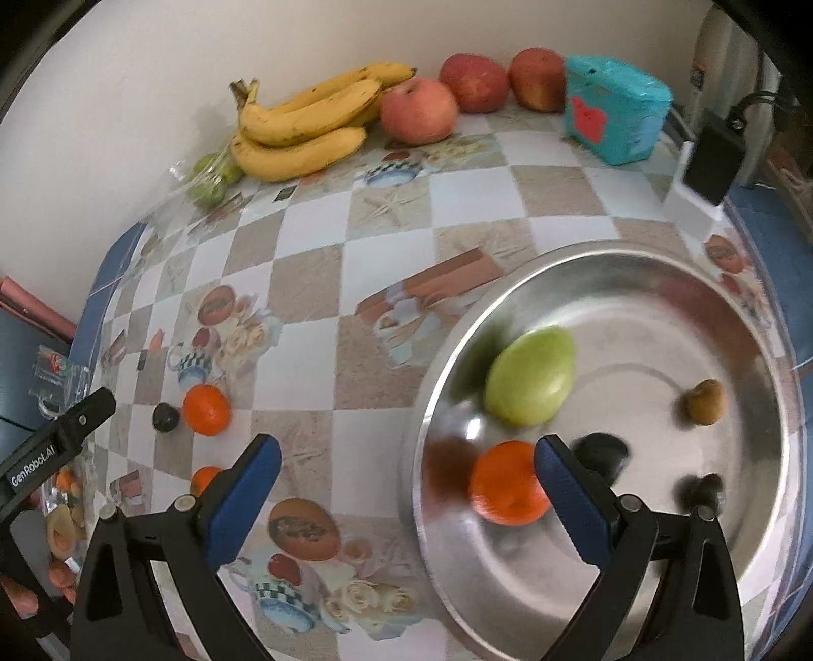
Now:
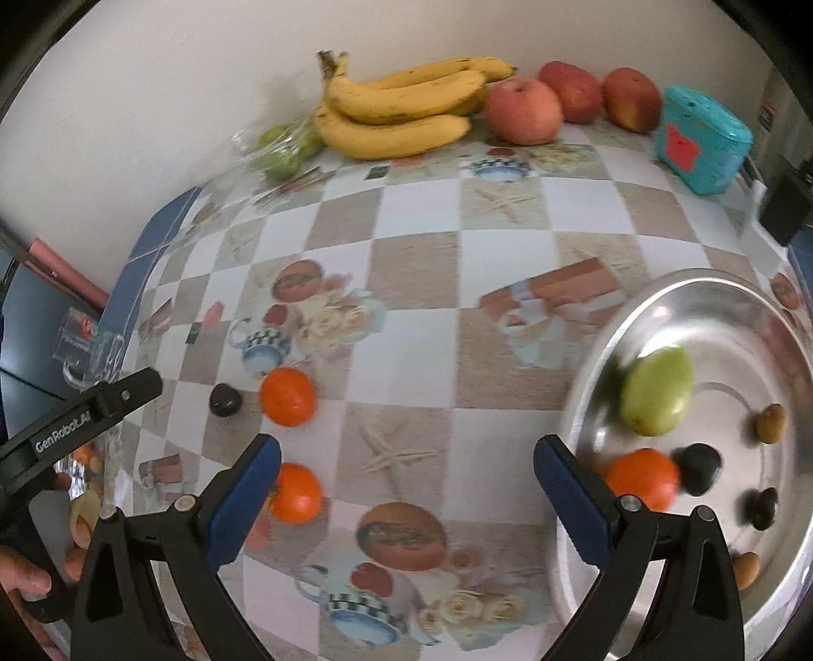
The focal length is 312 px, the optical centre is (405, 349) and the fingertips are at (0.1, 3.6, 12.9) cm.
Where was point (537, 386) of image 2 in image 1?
[409, 384]
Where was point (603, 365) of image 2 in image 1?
[461, 358]
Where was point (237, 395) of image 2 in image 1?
[175, 412]
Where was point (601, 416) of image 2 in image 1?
[465, 410]
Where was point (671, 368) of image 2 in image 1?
[533, 353]
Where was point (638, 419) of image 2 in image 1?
[498, 410]
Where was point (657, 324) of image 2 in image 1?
[540, 307]
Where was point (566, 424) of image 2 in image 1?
[415, 420]
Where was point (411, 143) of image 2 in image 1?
[312, 161]
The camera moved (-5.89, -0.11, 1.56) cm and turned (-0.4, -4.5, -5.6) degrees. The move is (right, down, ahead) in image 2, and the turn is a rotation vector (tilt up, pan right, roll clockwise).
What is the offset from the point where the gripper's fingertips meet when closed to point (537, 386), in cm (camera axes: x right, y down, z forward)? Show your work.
Same point in image 1: (409, 384)
Lens distortion: too large to triangulate
Depth by eye ≈ 16.2 cm
Right of the camera ≈ 7.4 cm
Down from the camera ≈ 2.0 cm
From the fingertips = (right, down, depth) − fingertips = (7.4, 2.0, 16.2) − (0.1, 3.6, 12.9) = (7.3, -1.6, 3.3) cm
Between the fingers? no
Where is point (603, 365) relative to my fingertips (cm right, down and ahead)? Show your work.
Same point in image 1: (461, 358)
Lens distortion: too large to triangulate
Depth by eye ≈ 12.6 cm
Right of the camera ≈ 9.4 cm
Down from the camera ≈ 0.7 cm
From the fingertips = (right, down, depth) − fingertips = (9.4, 0.7, 12.6) − (0.1, 3.6, 12.9) = (9.3, -2.9, -0.3) cm
Between the fingers? no
